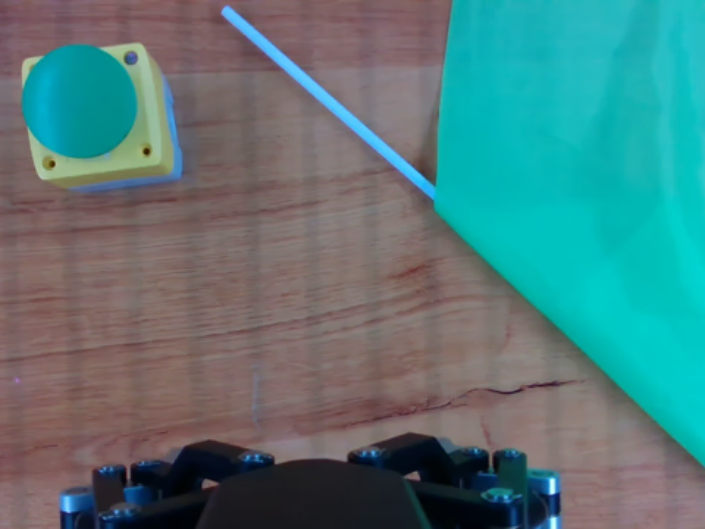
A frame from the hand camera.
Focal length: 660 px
What distance separates the spot at (24, 52) from the camera?
Options: 0.430 m | 0.223 m | 0.116 m
-> 0.430 m
How far away does the spot at (538, 398) sit from the point where this was shot?
Options: 0.251 m | 0.138 m | 0.455 m
-> 0.455 m
the depth at the spot at (702, 37)?
Options: 0.257 m | 0.461 m
-> 0.461 m
The spot at (12, 313) to the spot at (24, 52), how far?
Options: 0.173 m | 0.101 m
-> 0.173 m
Could you estimate how far the spot at (624, 38) is from the camera?
Options: 0.266 m | 0.456 m
-> 0.456 m
What's the spatial distance between the spot at (624, 38) and the spot at (379, 423)?
Options: 0.642 m | 0.304 m | 0.442 m | 0.933 m
-> 0.304 m
I want to know how far the spot at (50, 332) is from the camera.
Options: 0.768 m | 1.369 m | 0.242 m | 0.431 m
-> 0.431 m
